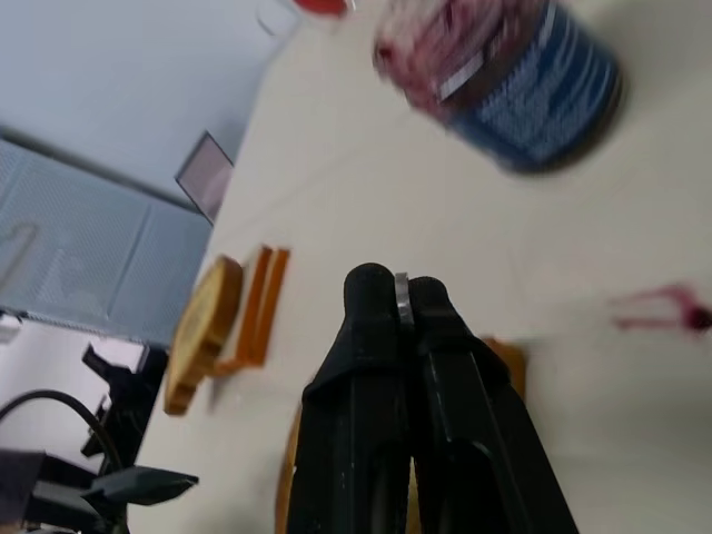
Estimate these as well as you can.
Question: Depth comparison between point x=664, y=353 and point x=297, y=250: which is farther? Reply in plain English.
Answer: I think point x=297, y=250.

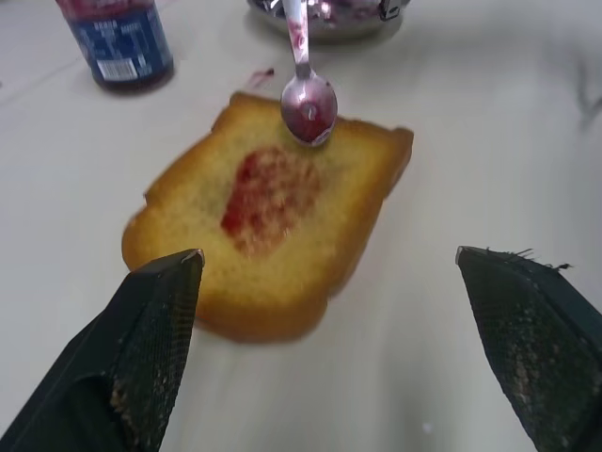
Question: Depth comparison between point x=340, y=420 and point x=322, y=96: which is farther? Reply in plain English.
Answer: I think point x=322, y=96.

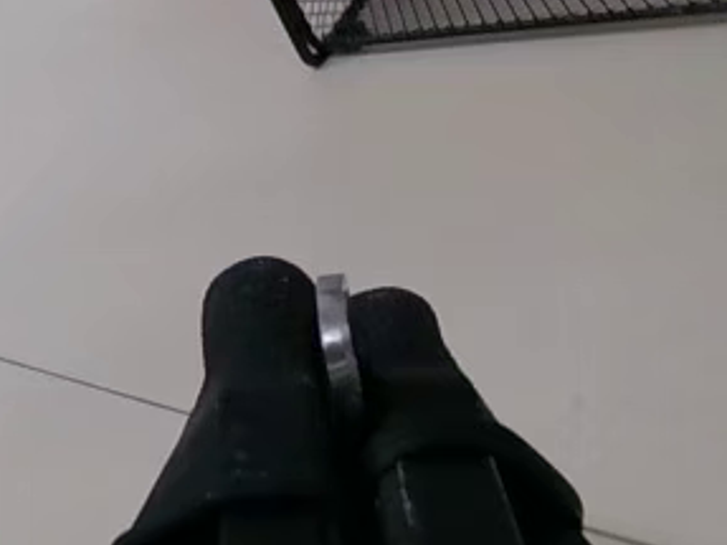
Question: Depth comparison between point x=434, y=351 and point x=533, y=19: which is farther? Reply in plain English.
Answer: I think point x=533, y=19.

